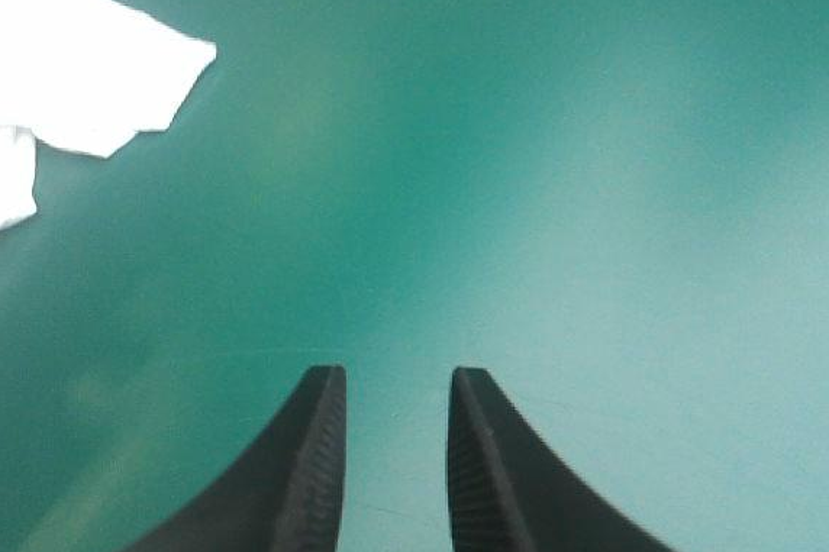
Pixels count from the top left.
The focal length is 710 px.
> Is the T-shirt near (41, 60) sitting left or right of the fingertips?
left
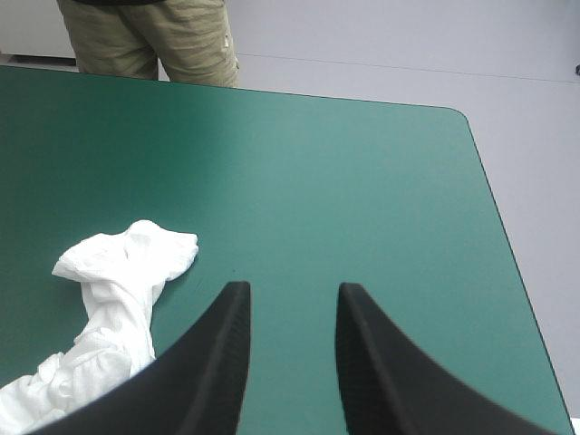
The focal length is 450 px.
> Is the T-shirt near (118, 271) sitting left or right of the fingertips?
left
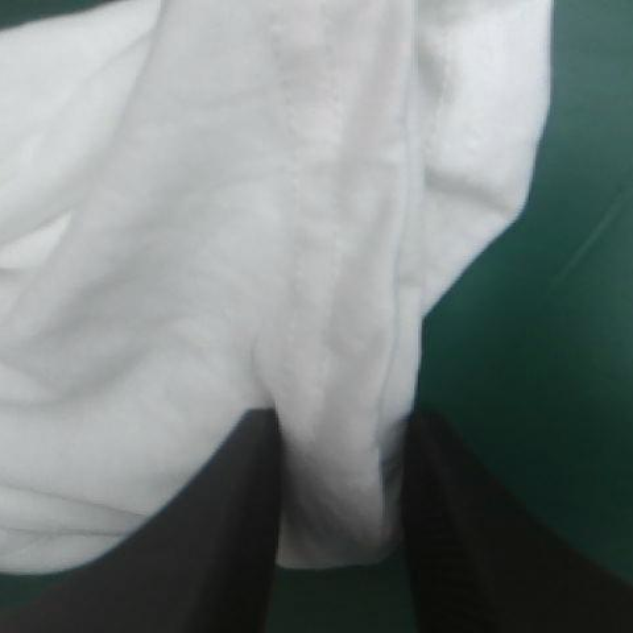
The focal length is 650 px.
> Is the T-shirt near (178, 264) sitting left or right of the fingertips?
left
